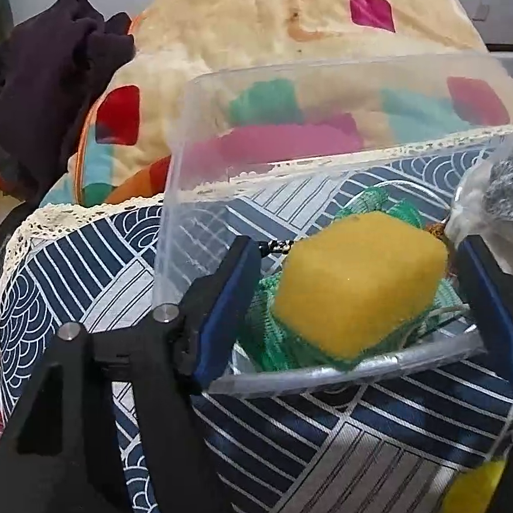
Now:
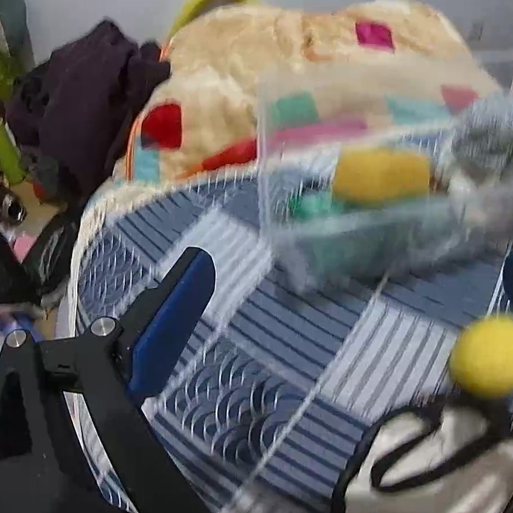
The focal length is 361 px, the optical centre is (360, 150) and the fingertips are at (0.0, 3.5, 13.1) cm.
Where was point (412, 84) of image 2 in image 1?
[414, 74]
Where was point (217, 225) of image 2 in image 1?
[144, 277]
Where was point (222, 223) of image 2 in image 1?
[151, 276]
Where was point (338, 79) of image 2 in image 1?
[325, 64]
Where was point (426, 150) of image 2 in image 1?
[434, 189]
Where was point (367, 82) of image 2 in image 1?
[360, 69]
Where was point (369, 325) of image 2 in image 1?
[339, 449]
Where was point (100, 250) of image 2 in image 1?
[19, 292]
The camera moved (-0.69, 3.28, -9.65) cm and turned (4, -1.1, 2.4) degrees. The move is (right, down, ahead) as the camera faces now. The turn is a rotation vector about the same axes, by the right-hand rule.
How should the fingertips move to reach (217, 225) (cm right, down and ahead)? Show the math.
Match in image 1: (144, 277)
Lens distortion: too large to triangulate
Depth ≈ 26.3 cm
Right of the camera ≈ -11.2 cm
Down from the camera ≈ 5.9 cm
Offset = (right, down, depth) − fingertips = (-11.2, 5.9, 26.3) − (0.0, 3.5, 13.1) = (-11.2, 2.4, 13.2) cm
Would the fingertips close on that exact spot? no
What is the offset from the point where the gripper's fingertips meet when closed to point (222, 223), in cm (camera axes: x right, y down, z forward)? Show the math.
Match in image 1: (151, 276)
Lens distortion: too large to triangulate
Depth ≈ 26.4 cm
Right of the camera ≈ -10.8 cm
Down from the camera ≈ 5.8 cm
Offset = (right, down, depth) − fingertips = (-10.8, 5.8, 26.4) − (0.0, 3.5, 13.1) = (-10.8, 2.3, 13.3) cm
Would the fingertips close on that exact spot? no
